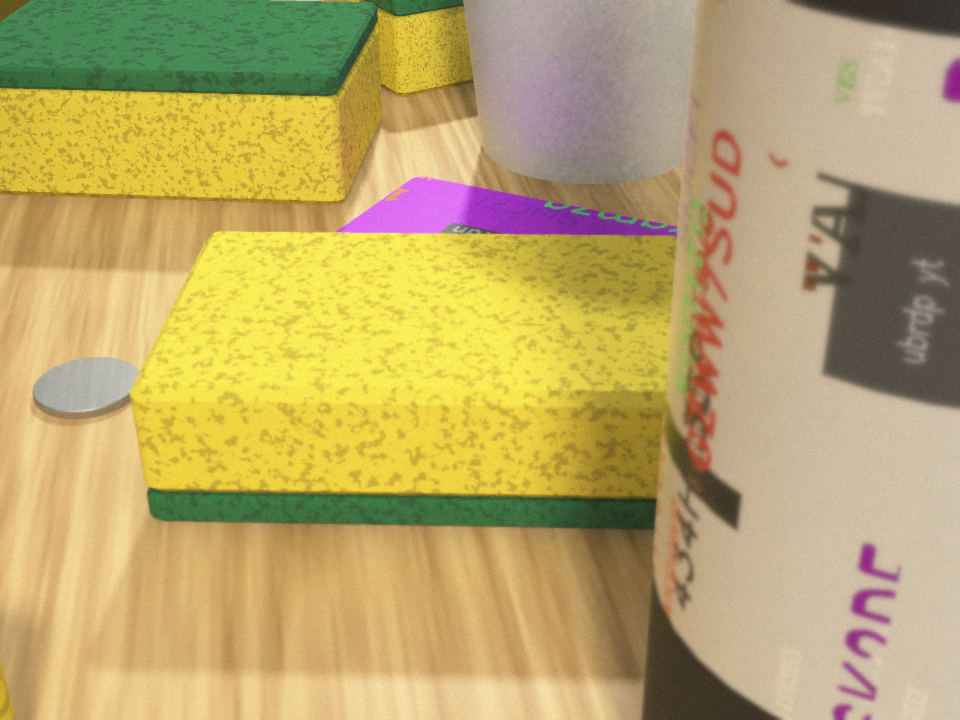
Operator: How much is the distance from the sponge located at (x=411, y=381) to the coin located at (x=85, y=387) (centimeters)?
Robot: Approximately 8.6 centimetres.
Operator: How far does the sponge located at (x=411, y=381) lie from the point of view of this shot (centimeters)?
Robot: Somewhere near 22.5 centimetres.
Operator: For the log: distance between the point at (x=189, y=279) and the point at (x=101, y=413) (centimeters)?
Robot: Straight line: 3.4 centimetres.
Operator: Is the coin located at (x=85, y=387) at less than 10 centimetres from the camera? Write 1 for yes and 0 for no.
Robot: 0
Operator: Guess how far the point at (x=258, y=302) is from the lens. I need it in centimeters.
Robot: 25.0 centimetres.
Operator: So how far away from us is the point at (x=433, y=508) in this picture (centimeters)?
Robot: Looks like 23.3 centimetres.
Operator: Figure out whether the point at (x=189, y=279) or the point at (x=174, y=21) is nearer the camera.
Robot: Going with the point at (x=189, y=279).
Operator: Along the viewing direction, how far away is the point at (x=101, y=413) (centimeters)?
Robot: Its depth is about 26.8 centimetres.
